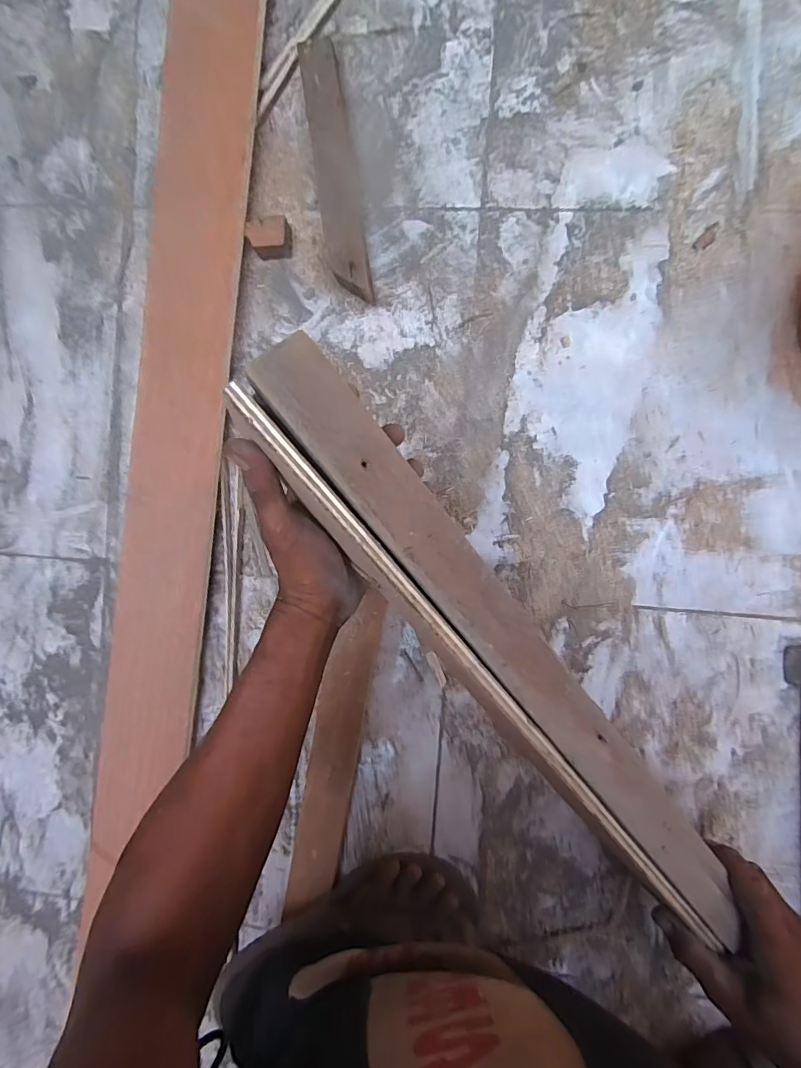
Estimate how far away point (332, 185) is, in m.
0.485
